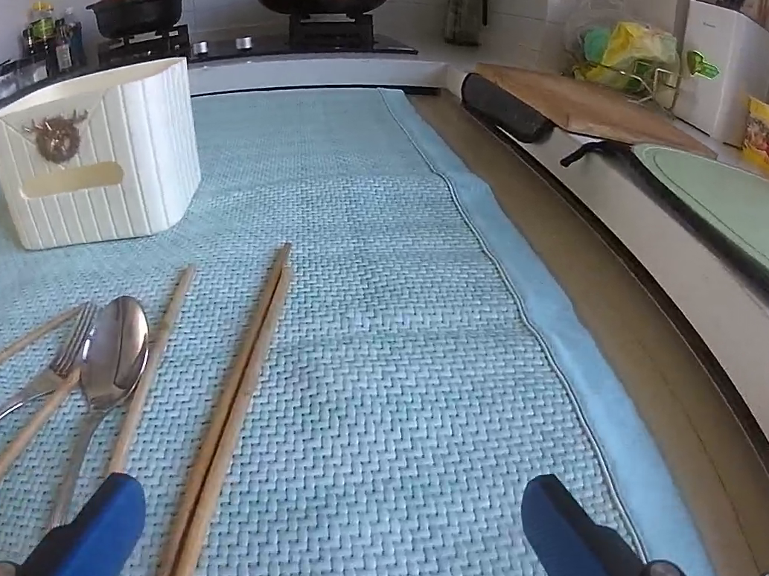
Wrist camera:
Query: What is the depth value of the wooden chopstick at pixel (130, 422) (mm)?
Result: Close to 185 mm.
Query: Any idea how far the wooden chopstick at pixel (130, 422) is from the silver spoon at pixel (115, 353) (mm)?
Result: About 44 mm apart.
